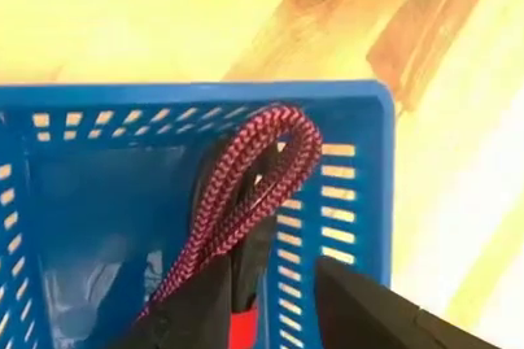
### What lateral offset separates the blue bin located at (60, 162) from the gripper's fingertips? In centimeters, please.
left: 6.7

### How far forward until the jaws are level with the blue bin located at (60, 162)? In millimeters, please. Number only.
37

